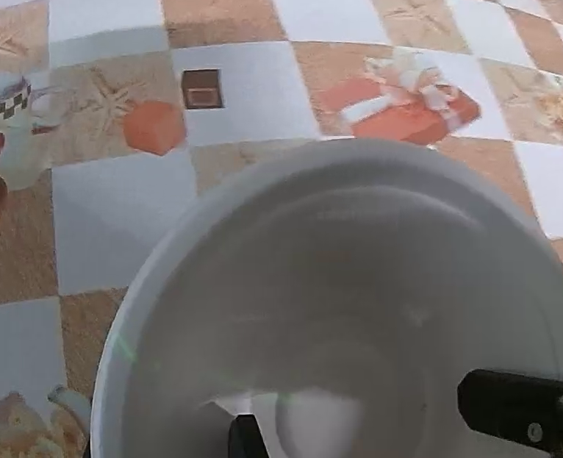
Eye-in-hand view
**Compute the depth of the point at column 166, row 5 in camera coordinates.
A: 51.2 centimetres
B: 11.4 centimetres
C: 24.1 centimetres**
C

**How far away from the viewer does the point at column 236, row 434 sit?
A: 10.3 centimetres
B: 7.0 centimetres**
A

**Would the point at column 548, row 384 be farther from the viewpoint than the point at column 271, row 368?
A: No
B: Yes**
A

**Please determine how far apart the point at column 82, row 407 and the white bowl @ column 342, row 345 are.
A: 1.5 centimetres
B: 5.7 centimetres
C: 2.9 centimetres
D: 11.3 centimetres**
D

